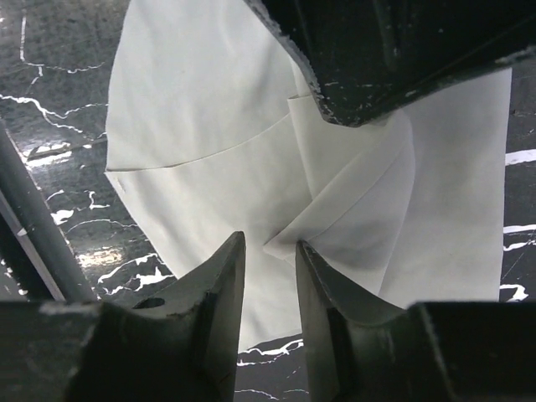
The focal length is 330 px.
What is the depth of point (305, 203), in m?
0.155
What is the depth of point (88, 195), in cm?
16.5
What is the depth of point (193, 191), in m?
0.158
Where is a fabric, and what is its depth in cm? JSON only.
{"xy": [222, 146], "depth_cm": 14.8}
